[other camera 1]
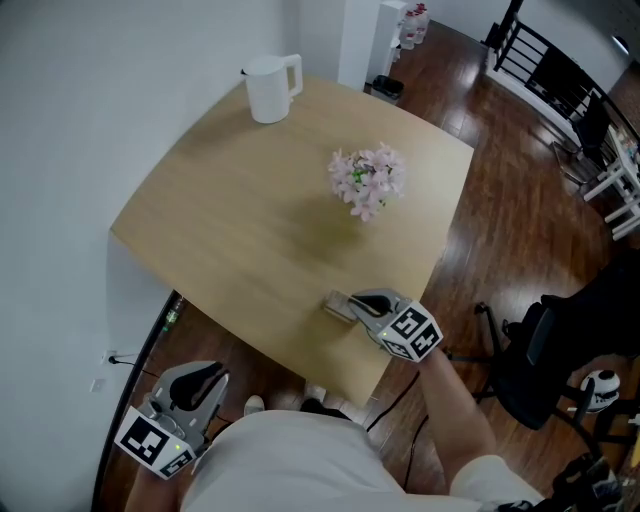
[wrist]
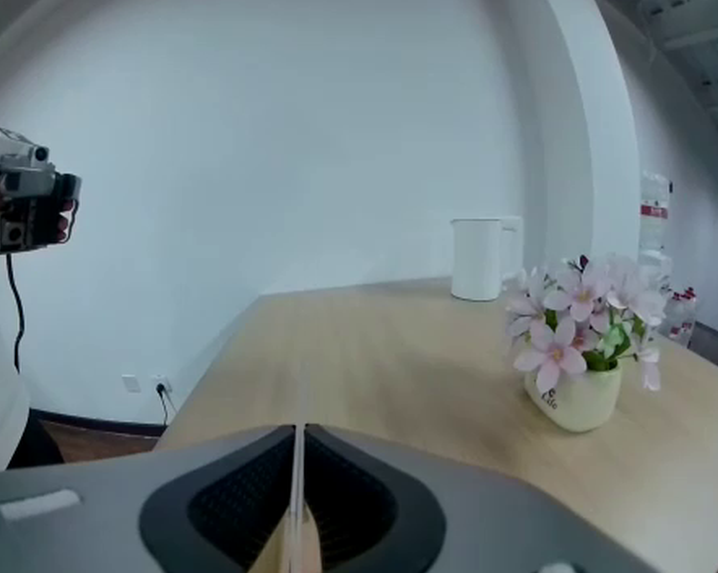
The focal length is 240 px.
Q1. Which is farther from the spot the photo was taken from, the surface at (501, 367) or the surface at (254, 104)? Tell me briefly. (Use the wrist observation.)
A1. The surface at (254, 104), by depth.

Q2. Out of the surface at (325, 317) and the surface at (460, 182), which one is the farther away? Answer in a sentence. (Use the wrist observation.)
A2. The surface at (460, 182), it's more distant.

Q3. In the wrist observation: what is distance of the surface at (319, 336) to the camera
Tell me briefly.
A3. Somewhere near 50.5 centimetres.

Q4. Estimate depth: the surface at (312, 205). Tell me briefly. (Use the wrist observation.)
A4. Maybe 85.1 centimetres.

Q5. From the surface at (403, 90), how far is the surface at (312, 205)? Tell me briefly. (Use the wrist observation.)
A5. approx 55.9 centimetres

